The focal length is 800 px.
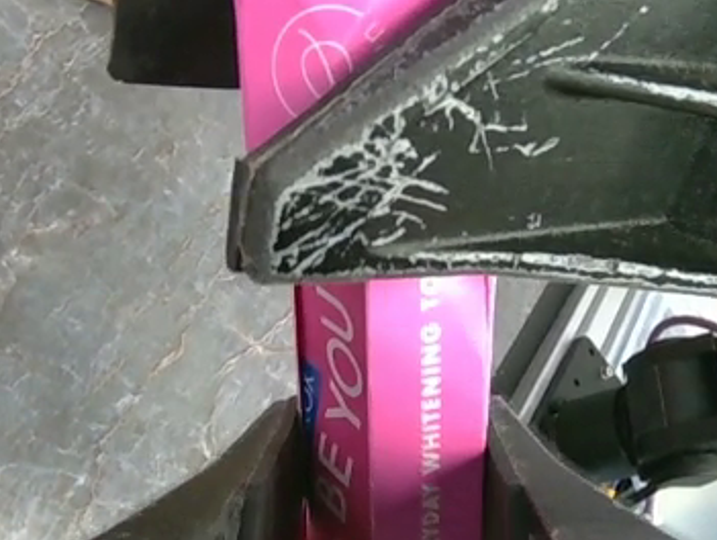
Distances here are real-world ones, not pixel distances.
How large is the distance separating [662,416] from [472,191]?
42.8 cm

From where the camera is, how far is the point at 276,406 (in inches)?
5.34

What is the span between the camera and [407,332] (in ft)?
0.342

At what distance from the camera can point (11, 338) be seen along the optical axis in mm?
362

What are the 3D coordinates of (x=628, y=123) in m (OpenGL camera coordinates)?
(0.032, 0.017, -0.093)

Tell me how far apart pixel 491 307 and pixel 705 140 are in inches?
1.38

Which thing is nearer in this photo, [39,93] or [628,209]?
[628,209]

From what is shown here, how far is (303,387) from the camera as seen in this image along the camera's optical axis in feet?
0.389

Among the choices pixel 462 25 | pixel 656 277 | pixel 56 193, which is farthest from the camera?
pixel 56 193

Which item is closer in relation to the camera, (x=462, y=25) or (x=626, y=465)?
(x=462, y=25)

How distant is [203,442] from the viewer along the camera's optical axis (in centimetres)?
40.2

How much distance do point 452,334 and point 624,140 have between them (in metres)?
0.032

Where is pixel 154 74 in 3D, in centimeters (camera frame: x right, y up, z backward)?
(-2.9, 2.8, -11.6)

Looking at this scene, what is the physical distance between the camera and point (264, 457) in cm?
10.9

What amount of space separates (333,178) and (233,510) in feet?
0.129

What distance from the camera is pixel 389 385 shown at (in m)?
0.107

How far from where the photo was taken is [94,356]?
1.258ft

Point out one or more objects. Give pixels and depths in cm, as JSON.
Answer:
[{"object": "bright pink toothpaste box", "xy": [393, 498], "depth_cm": 11.3}]
